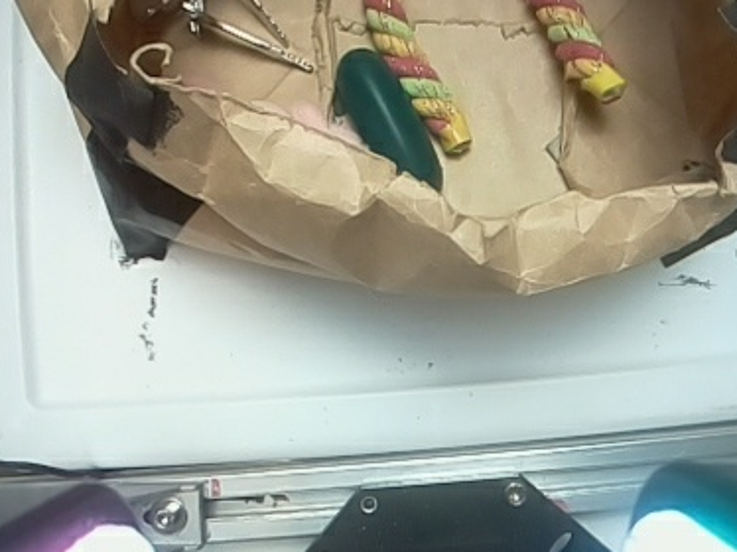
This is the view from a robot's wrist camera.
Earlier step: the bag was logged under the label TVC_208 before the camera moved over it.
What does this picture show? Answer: An open brown paper bag with black tape on it sits on a white surface, holding two colourful twisted sticks, a smooth dark green object, a shiny metallic item and something pale pink.
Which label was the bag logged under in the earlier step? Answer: The bag was logged under the label TVC_208.
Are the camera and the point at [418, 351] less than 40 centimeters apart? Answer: yes
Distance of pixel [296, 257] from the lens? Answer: 21.3 centimeters
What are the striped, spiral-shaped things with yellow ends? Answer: Colourful twisted sticks that look like candy
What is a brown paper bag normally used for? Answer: Carrying or holding items
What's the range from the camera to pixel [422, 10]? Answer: 30.7 centimeters
